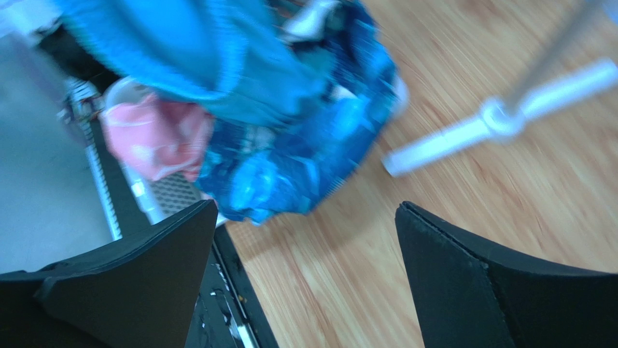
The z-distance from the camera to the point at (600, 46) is 49.4cm.
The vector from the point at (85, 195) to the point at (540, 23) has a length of 80.0cm.
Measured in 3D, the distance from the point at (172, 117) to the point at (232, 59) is 19.2cm.
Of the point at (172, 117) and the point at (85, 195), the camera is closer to the point at (172, 117).
